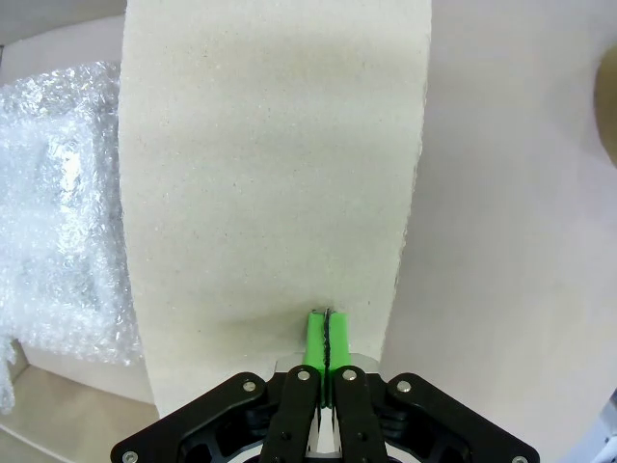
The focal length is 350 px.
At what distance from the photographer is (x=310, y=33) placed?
10.9 centimetres

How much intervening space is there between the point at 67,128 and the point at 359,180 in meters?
0.221

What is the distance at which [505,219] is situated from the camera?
221 millimetres

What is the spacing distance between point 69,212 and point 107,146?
0.063 m

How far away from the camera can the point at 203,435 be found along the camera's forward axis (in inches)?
3.25

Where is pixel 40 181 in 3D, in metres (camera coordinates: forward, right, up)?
(0.216, -0.215, 0.047)

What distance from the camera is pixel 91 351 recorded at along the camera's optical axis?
27.8 centimetres

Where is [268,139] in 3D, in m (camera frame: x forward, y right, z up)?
(0.122, -0.015, 0.036)

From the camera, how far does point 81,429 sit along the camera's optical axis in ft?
0.805

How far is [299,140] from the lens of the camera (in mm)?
122

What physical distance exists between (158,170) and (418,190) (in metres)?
0.159

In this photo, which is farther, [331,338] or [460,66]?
[460,66]

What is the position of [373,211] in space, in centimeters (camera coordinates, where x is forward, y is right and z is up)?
(13.1, 2.4, 1.1)

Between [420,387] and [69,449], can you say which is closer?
[420,387]

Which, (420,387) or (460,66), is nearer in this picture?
(420,387)

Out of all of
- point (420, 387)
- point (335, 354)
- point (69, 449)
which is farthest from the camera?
point (69, 449)

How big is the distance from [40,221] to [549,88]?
1.317 feet

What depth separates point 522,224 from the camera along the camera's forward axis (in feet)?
0.726

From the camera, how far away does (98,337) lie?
268 mm

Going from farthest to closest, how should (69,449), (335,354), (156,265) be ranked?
(69,449) > (156,265) > (335,354)

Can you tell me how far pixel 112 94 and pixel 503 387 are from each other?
0.406 metres

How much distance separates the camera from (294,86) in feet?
0.378

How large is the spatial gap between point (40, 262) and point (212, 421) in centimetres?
26.3
